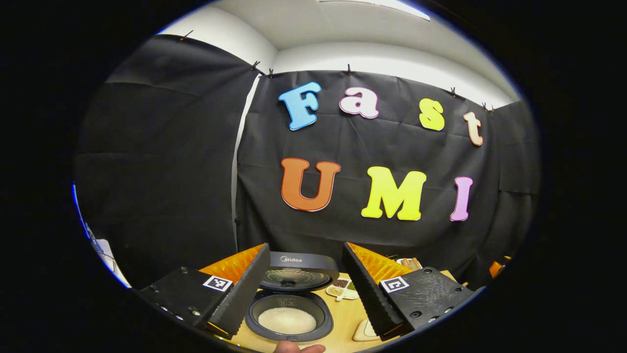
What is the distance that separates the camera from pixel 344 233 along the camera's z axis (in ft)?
2.466

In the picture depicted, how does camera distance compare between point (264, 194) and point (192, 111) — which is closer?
point (192, 111)

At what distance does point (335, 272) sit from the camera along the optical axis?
25.6cm

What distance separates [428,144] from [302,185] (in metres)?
0.738

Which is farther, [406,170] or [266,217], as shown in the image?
[266,217]

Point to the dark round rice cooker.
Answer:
(289, 318)

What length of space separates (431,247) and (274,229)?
0.892 m

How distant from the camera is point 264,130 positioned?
85.9 cm

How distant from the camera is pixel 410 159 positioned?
70.1cm

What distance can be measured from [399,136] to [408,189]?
0.318m

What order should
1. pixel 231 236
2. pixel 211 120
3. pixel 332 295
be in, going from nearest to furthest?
pixel 332 295 → pixel 211 120 → pixel 231 236

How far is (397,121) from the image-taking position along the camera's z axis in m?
0.714

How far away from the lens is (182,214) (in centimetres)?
56.0

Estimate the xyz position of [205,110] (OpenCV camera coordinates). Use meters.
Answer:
(-0.560, -0.398, 0.590)

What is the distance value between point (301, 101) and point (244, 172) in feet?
1.898

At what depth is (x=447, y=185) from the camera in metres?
0.609

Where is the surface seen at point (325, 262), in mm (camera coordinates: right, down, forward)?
(22, 180, 256)

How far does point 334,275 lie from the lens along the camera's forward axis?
0.872 feet
